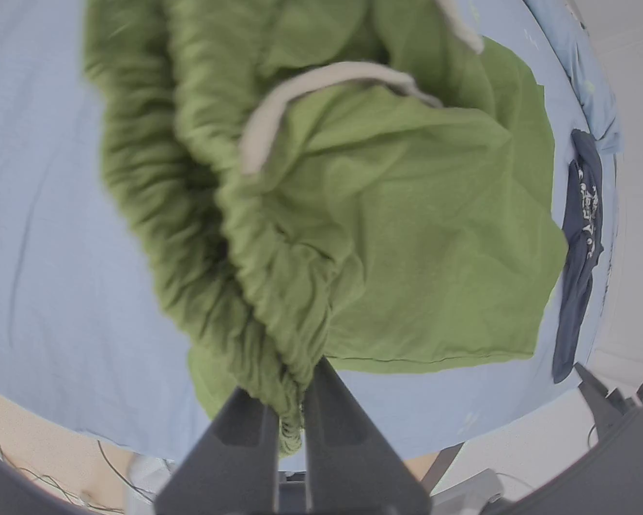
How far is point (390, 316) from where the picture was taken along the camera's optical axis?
0.193 meters

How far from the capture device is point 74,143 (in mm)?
100

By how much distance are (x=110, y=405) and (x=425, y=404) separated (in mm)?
282

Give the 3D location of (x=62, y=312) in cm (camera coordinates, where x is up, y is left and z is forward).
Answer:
(-4.4, 16.5, 11.2)

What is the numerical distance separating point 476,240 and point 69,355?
32.9cm

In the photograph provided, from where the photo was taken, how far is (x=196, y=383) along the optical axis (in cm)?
14.9

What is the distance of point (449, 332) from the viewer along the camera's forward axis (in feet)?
0.752

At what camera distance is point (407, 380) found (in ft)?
0.740

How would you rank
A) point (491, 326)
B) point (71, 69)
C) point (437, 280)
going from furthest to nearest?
point (491, 326) → point (437, 280) → point (71, 69)

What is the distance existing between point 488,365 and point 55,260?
430 mm

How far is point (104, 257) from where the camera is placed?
12.0 cm

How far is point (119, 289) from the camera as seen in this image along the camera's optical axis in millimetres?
126

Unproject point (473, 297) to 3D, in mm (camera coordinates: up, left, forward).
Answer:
(-42, -152, 237)

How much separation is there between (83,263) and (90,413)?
118 mm

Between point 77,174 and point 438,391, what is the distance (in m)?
0.363

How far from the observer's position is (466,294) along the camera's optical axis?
0.231 m

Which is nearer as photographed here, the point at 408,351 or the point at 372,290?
the point at 372,290

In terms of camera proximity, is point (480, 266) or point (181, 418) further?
point (480, 266)

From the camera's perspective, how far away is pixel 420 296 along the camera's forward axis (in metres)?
0.201

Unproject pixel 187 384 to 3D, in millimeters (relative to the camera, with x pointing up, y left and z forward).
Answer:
(-90, 88, 150)

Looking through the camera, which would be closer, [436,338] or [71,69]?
[71,69]

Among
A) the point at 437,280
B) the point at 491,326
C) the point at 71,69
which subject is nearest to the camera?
the point at 71,69

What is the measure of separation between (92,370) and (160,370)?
2.00 inches
